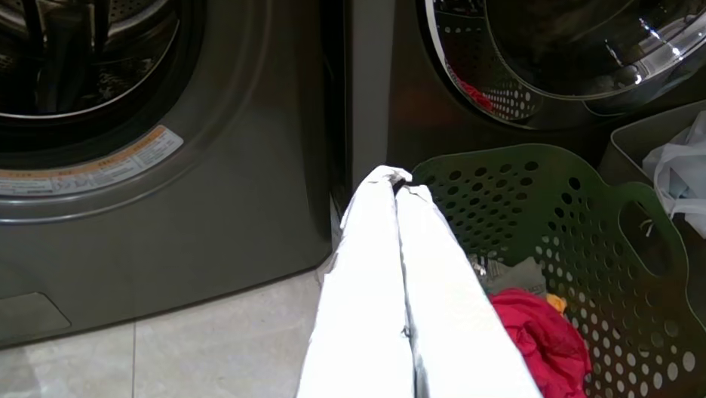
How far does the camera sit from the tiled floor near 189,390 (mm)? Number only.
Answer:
767
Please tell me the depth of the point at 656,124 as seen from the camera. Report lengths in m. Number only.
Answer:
0.780
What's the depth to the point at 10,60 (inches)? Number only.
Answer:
36.1
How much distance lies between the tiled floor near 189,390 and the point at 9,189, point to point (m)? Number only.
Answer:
0.392
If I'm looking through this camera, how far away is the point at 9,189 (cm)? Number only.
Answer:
61.3
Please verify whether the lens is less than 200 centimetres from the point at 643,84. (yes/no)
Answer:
Yes.
